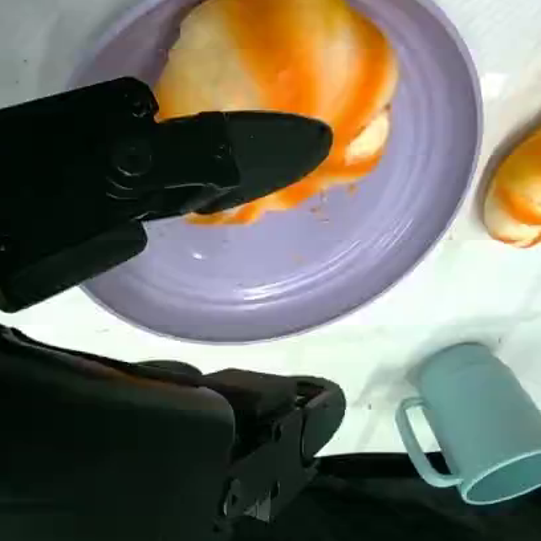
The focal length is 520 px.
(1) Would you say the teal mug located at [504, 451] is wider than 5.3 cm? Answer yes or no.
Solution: Yes.
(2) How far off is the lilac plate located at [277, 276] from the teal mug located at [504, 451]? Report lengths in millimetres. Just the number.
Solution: 188
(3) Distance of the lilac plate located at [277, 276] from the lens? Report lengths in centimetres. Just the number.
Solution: 29.0
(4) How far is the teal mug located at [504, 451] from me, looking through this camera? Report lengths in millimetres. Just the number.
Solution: 328
